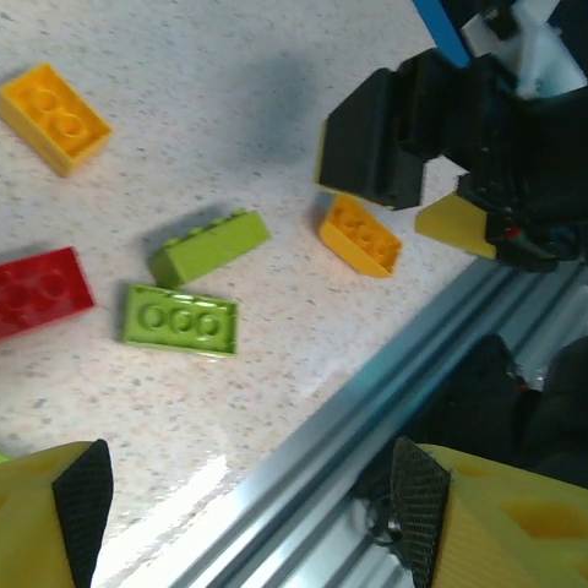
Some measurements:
<question>Suppose the image is a map with north at the bottom. Is the green brick at 188,257 north of the yellow lego at 38,103?</question>
<answer>yes</answer>
<question>Would pulling the green brick at 188,257 toward the yellow lego at 38,103 mean dragging it to the left in the image?</question>
<answer>yes</answer>
<question>With a horizontal ruler's zero at the left edge of the photo, which has the smaller reading, the green brick at 188,257 or the yellow lego at 38,103?</question>
<answer>the yellow lego</answer>
